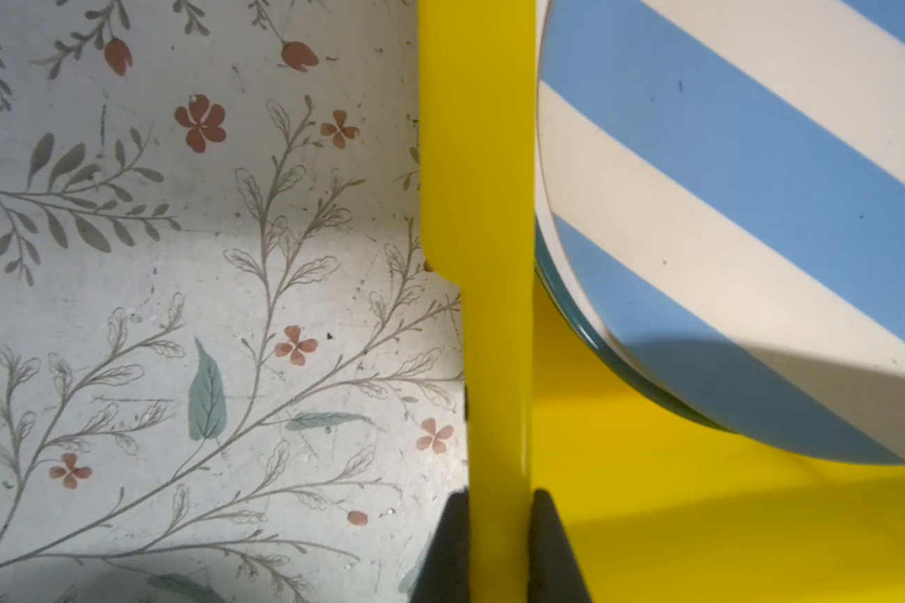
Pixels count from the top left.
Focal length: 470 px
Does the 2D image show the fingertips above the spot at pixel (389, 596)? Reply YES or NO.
YES.
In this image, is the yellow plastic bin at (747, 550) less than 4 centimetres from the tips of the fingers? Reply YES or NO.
NO.
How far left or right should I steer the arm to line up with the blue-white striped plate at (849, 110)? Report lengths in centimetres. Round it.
11 centimetres to the right.
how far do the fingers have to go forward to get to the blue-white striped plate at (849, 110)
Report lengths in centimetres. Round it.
8 centimetres.
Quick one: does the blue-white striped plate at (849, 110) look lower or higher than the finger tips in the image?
Higher.
